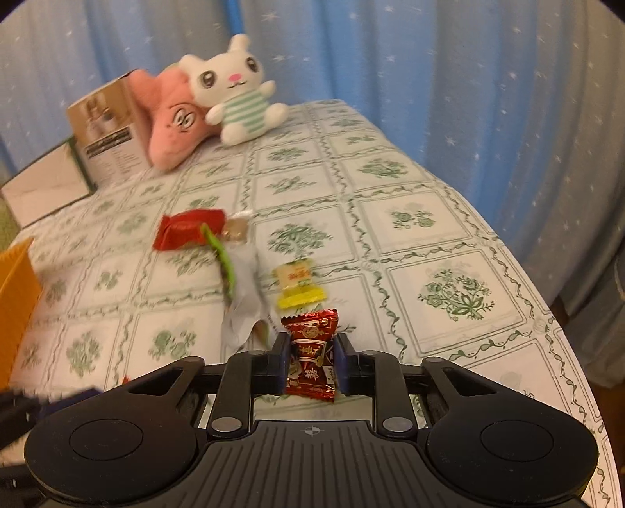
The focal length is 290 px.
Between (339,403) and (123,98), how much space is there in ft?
1.708

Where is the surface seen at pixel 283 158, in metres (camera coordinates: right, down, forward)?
(-0.036, -0.145, 0.356)

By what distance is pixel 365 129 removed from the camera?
38.7cm

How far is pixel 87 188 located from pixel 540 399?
671mm

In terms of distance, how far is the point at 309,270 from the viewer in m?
0.204

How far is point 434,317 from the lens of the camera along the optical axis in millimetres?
174

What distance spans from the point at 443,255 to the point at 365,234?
67 mm

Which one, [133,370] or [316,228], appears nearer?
[133,370]

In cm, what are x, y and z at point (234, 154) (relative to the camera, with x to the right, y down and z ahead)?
(-11.4, -17.2, 39.8)

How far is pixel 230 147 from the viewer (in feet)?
1.389

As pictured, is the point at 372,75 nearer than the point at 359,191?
No

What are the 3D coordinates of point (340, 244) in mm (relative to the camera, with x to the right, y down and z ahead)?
(23, -21, 233)

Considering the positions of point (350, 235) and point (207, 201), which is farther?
point (207, 201)

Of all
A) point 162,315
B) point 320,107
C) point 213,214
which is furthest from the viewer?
point 320,107

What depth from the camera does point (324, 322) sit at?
145 mm

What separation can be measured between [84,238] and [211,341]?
0.292m

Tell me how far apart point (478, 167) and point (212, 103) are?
633 mm

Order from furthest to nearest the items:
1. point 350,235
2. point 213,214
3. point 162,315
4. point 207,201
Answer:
1. point 207,201
2. point 213,214
3. point 350,235
4. point 162,315

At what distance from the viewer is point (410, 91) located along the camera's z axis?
0.567 meters

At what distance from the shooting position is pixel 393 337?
6.69 inches

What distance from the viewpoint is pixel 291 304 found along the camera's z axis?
19.1 centimetres

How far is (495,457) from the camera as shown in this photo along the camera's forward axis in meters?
0.040

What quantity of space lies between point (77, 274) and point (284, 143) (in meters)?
0.329
